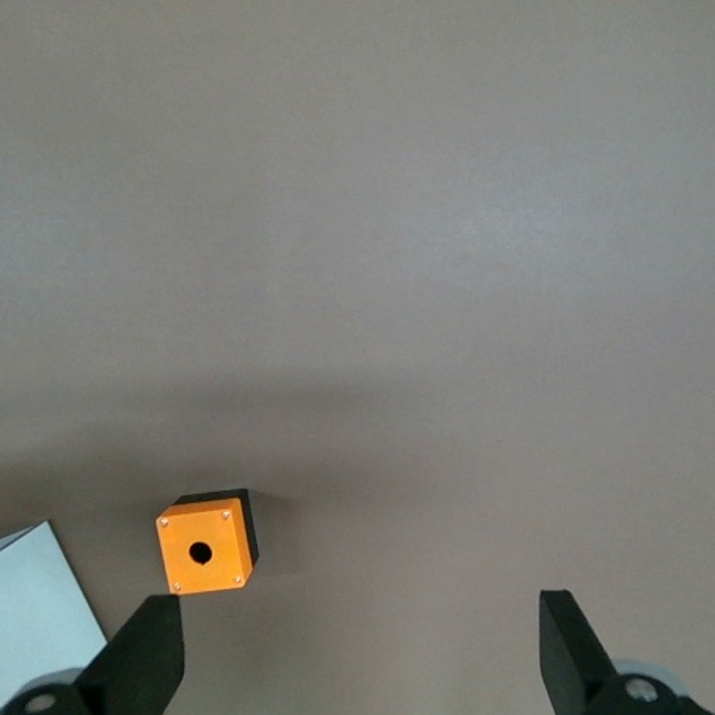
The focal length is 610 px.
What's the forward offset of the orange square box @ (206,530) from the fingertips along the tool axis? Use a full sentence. The axial distance from the jaws to the orange square box @ (206,530) is 38.5 centimeters.
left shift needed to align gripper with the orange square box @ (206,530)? Yes.
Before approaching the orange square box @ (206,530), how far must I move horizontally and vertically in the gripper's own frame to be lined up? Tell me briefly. Go 16.5 centimeters to the left and 12.4 centimeters down.
